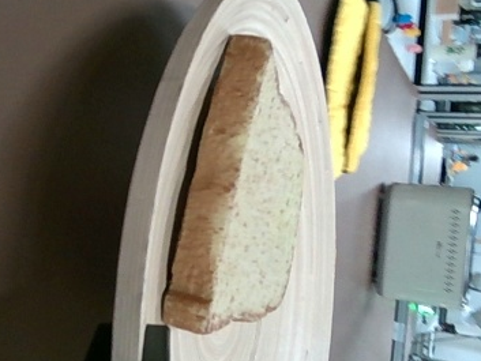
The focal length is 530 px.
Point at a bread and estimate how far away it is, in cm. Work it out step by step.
Position in the image: (239, 225)
Edges: (216, 330), (276, 69)
Size in the image = √((276 − 216)² + (330 − 69)²) = 268 px
Physical size ≈ 10.7 cm
Depth = focal length × physical size ÷ size in the image = 530 × 10.7 ÷ 268 = 21.2 cm
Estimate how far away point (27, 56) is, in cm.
19.3
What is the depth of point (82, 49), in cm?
22.0
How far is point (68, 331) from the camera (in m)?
0.23
